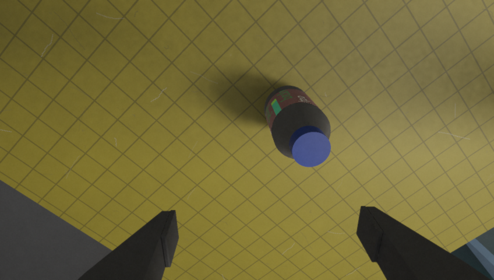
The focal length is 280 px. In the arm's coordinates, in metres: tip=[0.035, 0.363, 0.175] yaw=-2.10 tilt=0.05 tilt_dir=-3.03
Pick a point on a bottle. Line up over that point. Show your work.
Bottle: pixel (297, 126)
Going straight down, the gripper lands at: (246, 96)
Offset right in the picture ≈ 0.037 m
Offset up in the picture ≈ 0.000 m
Picture right, in the arm's axes = (cos(yaw), sin(yaw)) = (cos(-2.10), sin(-2.10)) = (-0.505, -0.863)
Picture up, in the arm's axes = (-sin(yaw), cos(yaw)) = (0.863, -0.505)
Move = offset right × picture right + offset up × picture up = 0.037 × (-0.505, -0.863) + 0.000 × (0.863, -0.505) = (-0.019, -0.032) m
New position = tip + move = (0.035, 0.363) + (-0.019, -0.032) = (0.016, 0.331) m
Distance to move = √((-0.019)² + (-0.032)²) = 0.037 m
Lined up before moving (within 0.02 m)? 0.037 ≥ 0.02, so no
